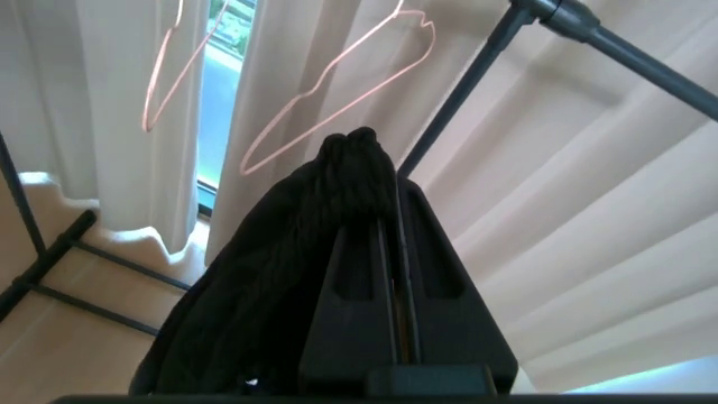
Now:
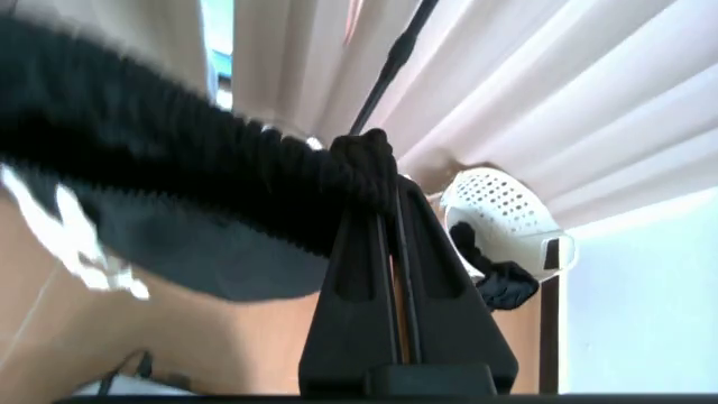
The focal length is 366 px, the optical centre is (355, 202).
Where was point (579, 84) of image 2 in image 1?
[541, 250]
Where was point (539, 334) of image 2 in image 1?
out of view
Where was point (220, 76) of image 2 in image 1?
[200, 208]
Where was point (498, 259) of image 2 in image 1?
out of view
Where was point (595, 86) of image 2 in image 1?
[555, 253]
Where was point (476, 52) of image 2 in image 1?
[445, 213]
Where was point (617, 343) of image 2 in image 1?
out of view
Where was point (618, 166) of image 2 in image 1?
[588, 330]
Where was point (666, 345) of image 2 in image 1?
out of view
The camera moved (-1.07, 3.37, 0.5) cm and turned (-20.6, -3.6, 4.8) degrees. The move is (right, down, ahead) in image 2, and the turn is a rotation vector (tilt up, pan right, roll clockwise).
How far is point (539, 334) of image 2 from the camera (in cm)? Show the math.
Same point in image 1: out of view, so can't triangulate
Depth by eye: about 143.0 cm
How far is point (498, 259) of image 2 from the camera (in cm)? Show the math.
Same point in image 1: out of view, so can't triangulate
Depth by eye: about 134.8 cm
